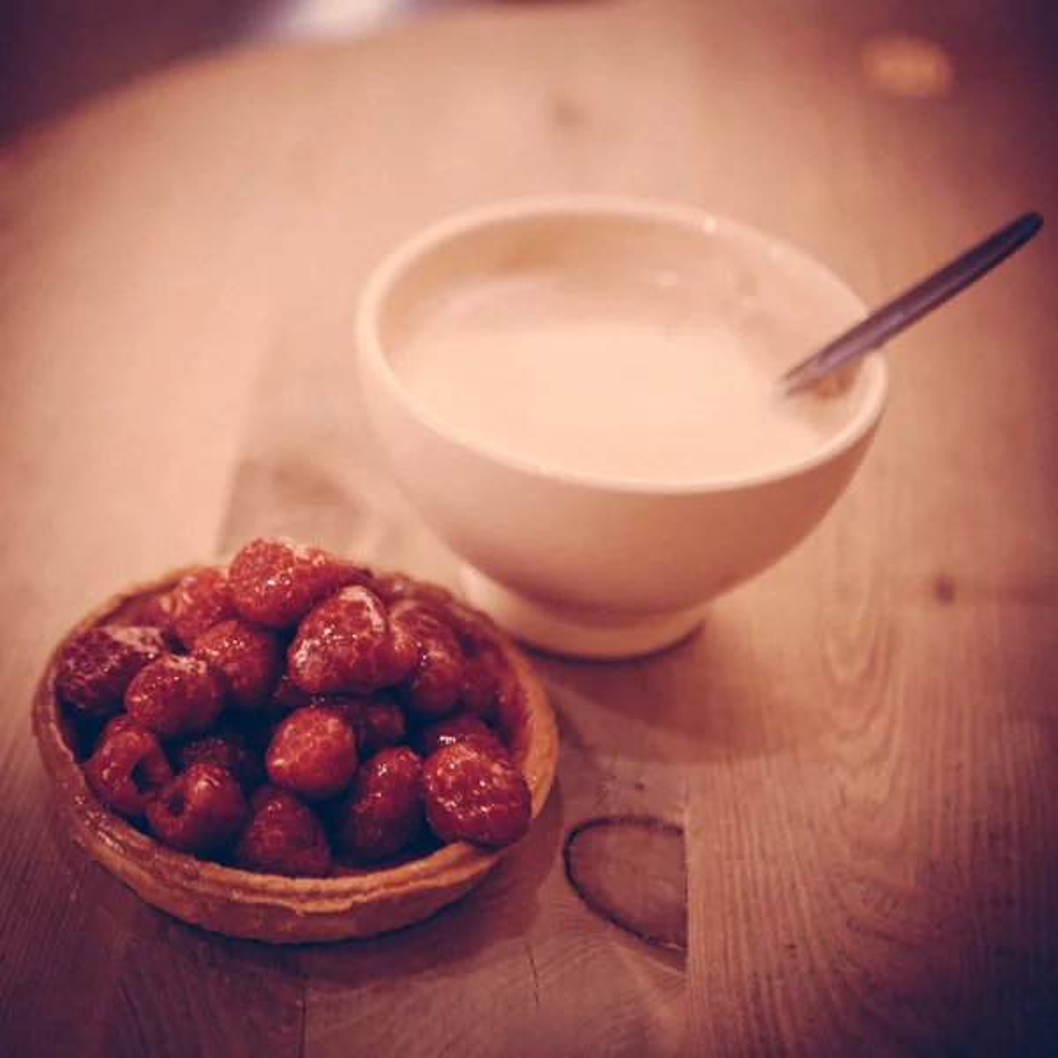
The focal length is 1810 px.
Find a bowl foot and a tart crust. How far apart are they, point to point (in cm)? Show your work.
Bowl foot: at (577, 623), depth ≈ 43.4 cm
Tart crust: at (277, 893), depth ≈ 35.5 cm
Gap across the image ≈ 7.8 cm
Depth gap = 43.4 - 35.5 = 7.9 cm
Straight-line distance = √(gap across the image² + depth gap²) = √(7.8² + 7.9²) = 11.1 cm
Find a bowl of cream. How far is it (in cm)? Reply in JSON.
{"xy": [610, 408], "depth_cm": 42.9}
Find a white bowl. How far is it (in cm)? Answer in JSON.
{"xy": [575, 519], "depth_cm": 38.9}
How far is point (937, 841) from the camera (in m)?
0.406
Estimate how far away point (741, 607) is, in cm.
46.7
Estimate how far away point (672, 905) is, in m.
0.389
